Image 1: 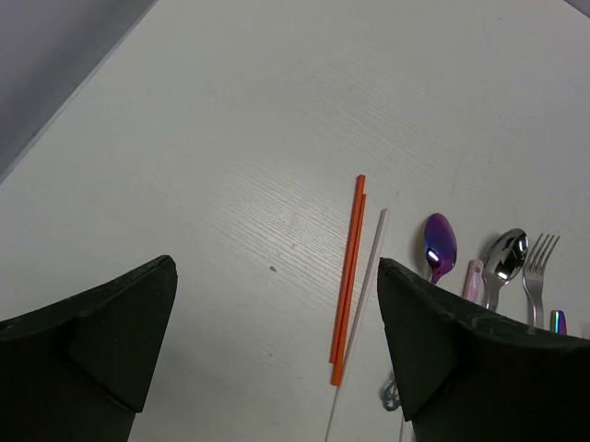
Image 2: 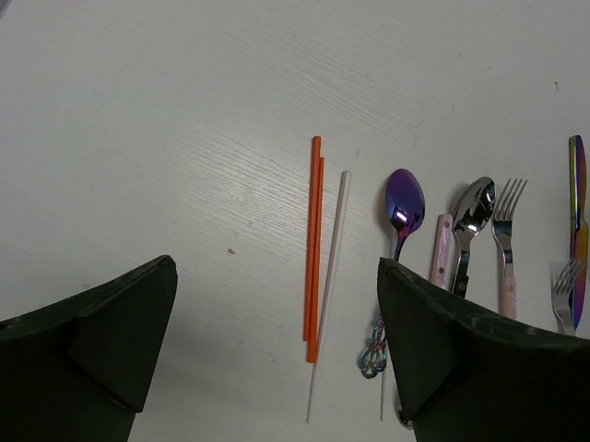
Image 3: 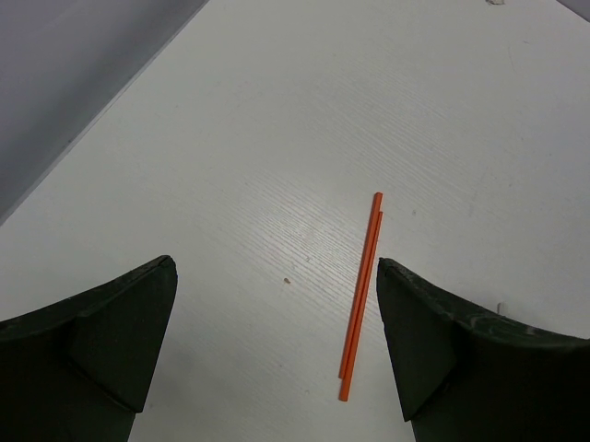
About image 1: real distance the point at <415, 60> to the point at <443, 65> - 3.5 centimetres
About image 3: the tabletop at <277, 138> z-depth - 38.2 centimetres
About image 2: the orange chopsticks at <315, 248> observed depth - 33.2 centimetres
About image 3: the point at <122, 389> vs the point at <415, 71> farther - the point at <415, 71>
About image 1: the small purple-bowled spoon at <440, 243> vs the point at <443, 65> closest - the small purple-bowled spoon at <440, 243>
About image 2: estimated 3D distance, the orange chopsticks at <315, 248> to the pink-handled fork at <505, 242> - 20.6 centimetres
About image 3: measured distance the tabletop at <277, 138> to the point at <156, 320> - 28.6 centimetres
